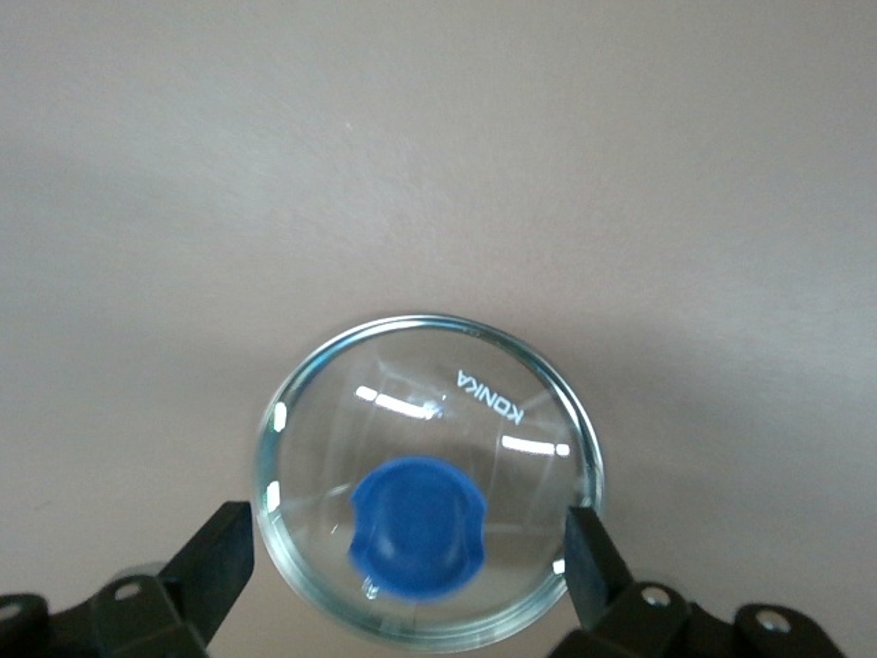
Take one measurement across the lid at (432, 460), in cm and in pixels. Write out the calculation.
Actual size: about 17.3 cm
Opposite edges: (360, 628), (491, 327)
Size in the image = sqrt((491 - 360)^2 + (628 - 327)^2) = 328 px
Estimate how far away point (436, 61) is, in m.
0.250
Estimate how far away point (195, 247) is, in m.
0.265
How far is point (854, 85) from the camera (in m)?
0.242
